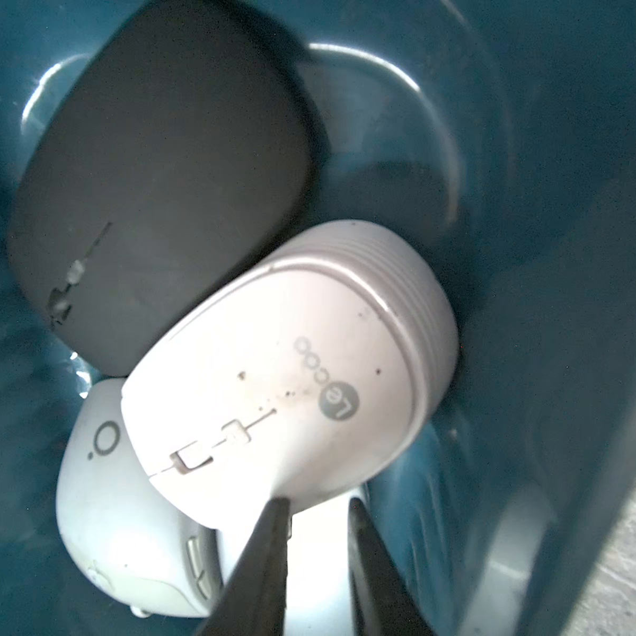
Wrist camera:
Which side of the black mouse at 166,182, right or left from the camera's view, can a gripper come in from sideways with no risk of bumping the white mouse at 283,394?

Left.

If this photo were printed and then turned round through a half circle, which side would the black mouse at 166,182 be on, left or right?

Right.

